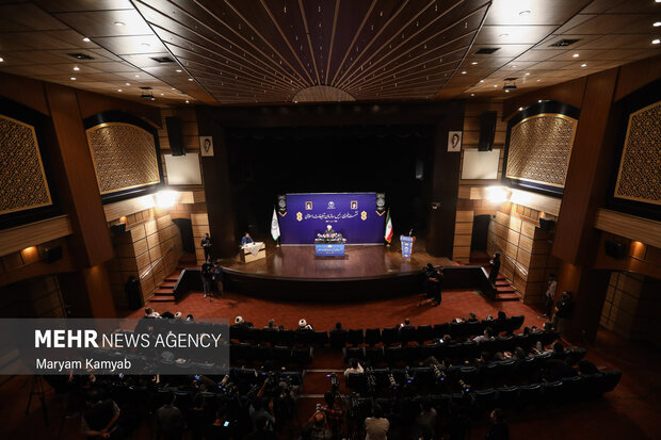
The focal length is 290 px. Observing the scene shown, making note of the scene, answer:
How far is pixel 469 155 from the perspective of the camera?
39.5 feet

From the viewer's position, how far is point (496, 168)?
479 inches

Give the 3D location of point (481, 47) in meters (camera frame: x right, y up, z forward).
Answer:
(2.78, 3.18, 5.43)

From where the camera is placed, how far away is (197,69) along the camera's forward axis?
6.52 metres

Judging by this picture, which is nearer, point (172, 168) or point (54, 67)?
point (54, 67)

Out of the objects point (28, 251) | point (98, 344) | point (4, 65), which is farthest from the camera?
point (98, 344)

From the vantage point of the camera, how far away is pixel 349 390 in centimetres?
655

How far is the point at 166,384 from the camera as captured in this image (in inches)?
237

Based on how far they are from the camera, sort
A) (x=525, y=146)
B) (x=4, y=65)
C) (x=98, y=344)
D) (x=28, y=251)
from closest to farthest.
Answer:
(x=4, y=65) < (x=28, y=251) < (x=98, y=344) < (x=525, y=146)

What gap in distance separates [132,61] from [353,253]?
10204 millimetres

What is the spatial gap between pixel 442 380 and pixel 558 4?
6380 mm

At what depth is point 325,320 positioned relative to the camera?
9609 mm

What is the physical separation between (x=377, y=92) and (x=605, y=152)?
6.11m

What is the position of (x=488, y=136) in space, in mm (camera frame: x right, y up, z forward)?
(6187, 3250, 11516)

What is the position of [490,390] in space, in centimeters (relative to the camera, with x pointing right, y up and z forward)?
(310, -329, 569)

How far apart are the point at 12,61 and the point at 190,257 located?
965 centimetres

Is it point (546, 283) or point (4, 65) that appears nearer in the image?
point (4, 65)

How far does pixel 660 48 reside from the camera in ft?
18.1

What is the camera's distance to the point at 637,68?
6.38 metres

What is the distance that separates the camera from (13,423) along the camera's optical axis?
6020 millimetres

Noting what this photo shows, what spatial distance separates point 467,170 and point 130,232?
519 inches

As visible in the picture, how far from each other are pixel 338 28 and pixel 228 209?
9.95 metres

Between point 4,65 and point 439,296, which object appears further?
point 439,296
